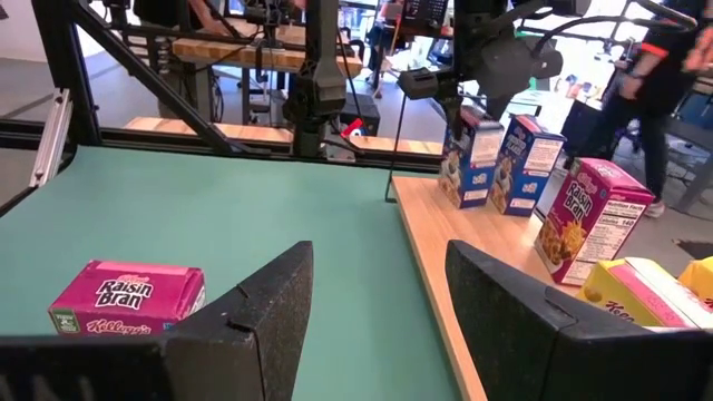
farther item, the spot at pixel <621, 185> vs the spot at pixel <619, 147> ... spot at pixel <619, 147>
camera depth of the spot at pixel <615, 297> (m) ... 0.215
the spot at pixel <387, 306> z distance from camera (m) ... 0.390
